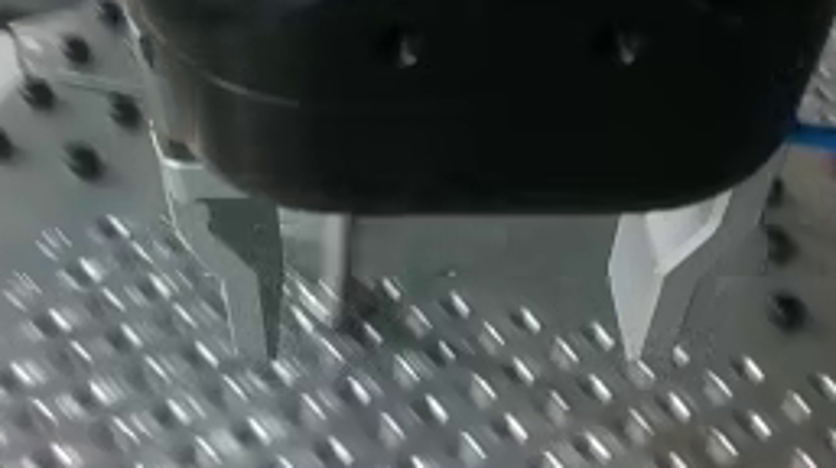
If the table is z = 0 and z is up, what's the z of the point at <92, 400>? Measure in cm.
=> approx. 0.0 centimetres
